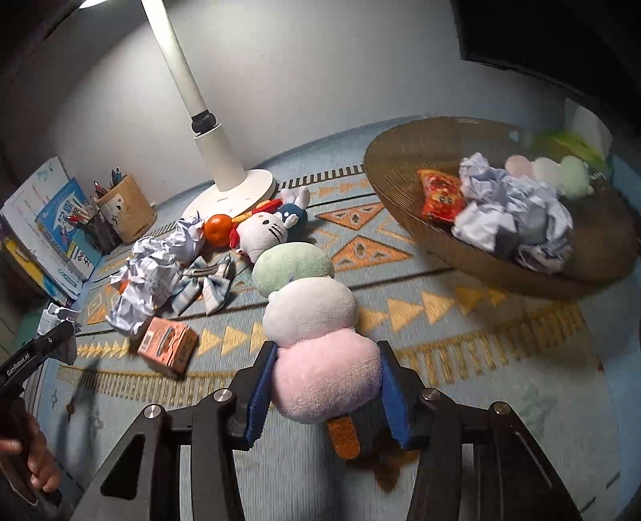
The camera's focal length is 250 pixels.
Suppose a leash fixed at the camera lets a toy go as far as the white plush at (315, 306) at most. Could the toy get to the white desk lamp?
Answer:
no
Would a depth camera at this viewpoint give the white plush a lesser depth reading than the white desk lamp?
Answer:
yes
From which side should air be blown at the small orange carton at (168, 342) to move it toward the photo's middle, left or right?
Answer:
left
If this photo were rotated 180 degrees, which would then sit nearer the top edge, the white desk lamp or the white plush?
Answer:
the white plush
